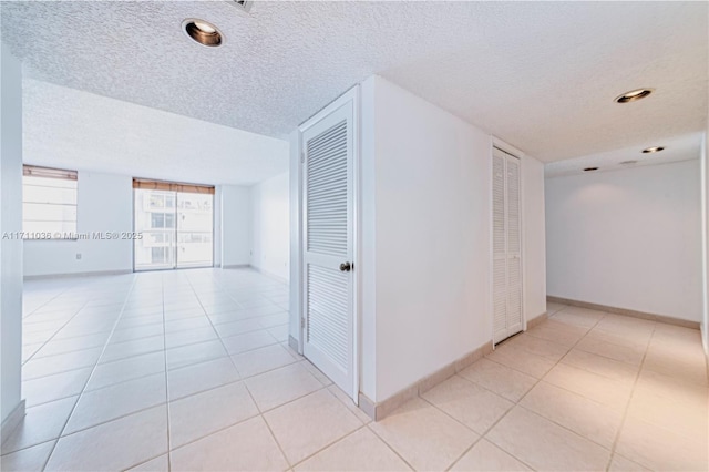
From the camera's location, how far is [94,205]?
20.9 feet

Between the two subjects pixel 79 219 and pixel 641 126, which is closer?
pixel 641 126

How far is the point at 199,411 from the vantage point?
1.75 meters

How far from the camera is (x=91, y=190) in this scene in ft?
20.8

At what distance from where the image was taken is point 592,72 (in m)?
1.65

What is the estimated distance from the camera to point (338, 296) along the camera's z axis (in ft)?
6.67

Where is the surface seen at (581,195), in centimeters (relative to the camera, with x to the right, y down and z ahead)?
(393, -70, 441)

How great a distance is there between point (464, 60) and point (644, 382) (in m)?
2.97

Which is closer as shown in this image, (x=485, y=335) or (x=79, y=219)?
(x=485, y=335)

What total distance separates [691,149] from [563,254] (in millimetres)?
2088

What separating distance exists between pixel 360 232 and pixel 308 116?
1.27 metres

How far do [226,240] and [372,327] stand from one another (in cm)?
750

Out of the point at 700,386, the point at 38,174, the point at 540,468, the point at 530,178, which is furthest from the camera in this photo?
the point at 38,174

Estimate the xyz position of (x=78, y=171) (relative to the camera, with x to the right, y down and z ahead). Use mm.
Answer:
(-6712, -1574, 6172)

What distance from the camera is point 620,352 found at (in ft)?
8.78

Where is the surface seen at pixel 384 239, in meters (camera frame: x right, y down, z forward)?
(0.21, 0.03, 1.75)

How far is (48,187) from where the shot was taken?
19.6 feet

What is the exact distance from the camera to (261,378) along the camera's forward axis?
7.07 ft

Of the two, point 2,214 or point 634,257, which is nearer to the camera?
point 2,214

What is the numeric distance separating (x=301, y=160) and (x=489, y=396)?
2563mm

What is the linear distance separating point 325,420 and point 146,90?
2.66 meters

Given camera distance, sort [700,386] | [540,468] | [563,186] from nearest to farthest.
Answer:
1. [540,468]
2. [700,386]
3. [563,186]

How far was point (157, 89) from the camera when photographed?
185 cm
